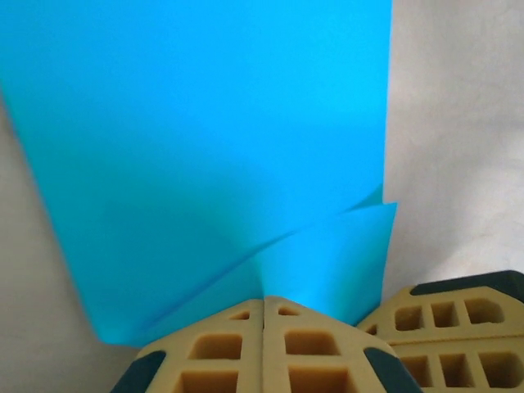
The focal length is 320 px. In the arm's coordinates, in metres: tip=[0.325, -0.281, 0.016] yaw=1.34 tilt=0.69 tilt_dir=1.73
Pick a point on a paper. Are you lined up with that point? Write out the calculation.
Paper: at (214, 147)
Spot straight below the gripper: (261, 310)
Offset right in the image ~ -0.016 m
Offset up in the image ~ 0.048 m
Image right, in the arm's axes = (cos(yaw), sin(yaw)) = (cos(1.34), sin(1.34)) = (0.229, 0.973)
Image up, in the arm's axes = (-sin(yaw), cos(yaw)) = (-0.973, 0.229)
Move = offset right * image right + offset up * image up = -0.016 * (0.229, 0.973) + 0.048 * (-0.973, 0.229) = (-0.050, -0.005) m
New position = tip + move = (0.325, -0.281) + (-0.050, -0.005) = (0.275, -0.286) m
Length of the move = sqrt((-0.050)**2 + (-0.005)**2) = 0.050 m
Lined up (within 0.02 m)? 0.050 >= 0.02, so no
